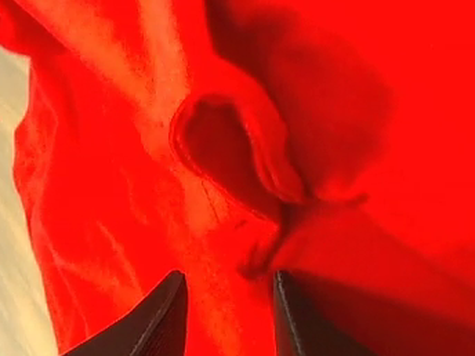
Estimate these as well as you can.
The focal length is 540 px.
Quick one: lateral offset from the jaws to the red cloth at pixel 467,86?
Right 4 centimetres
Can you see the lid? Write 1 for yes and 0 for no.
0
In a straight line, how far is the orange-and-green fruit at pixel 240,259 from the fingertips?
I don't see any orange-and-green fruit in this image.
